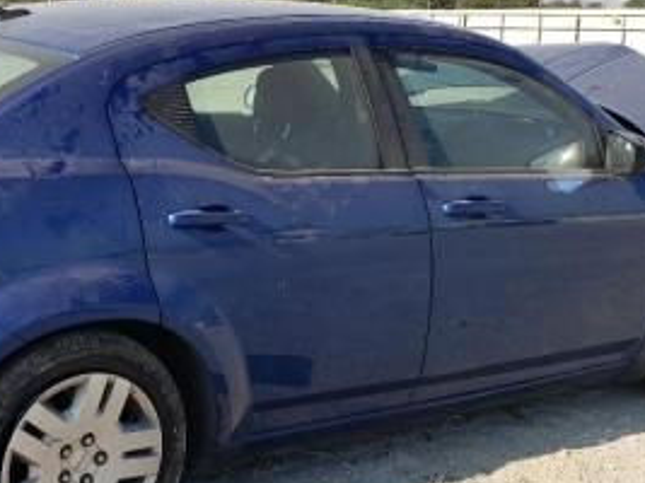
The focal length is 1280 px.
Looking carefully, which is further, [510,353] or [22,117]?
[510,353]

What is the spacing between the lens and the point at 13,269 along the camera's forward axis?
3.19m

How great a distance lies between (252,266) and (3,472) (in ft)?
3.02

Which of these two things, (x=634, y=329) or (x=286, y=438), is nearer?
(x=286, y=438)

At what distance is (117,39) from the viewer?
12.1ft

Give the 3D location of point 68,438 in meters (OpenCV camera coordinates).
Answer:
(-0.68, 0.53, 3.38)

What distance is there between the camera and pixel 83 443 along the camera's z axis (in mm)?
3417

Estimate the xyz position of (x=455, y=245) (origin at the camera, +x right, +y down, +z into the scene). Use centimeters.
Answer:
(42, 1, 419)

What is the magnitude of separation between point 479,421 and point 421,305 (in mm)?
1005

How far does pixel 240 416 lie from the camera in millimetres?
3745

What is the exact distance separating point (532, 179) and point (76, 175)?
179cm

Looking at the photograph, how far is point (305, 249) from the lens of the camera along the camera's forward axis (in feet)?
12.4

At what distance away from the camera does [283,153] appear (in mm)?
3880

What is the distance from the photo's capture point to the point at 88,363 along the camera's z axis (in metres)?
3.36

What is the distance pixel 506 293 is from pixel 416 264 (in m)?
0.45

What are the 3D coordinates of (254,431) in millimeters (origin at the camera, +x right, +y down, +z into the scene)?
(-204, 573, 3847)

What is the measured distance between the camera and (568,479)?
14.6 ft

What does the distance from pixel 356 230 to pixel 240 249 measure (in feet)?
1.42

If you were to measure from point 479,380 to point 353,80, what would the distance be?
1.12m

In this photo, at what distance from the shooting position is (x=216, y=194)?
363 cm

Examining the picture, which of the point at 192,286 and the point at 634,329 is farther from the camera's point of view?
the point at 634,329
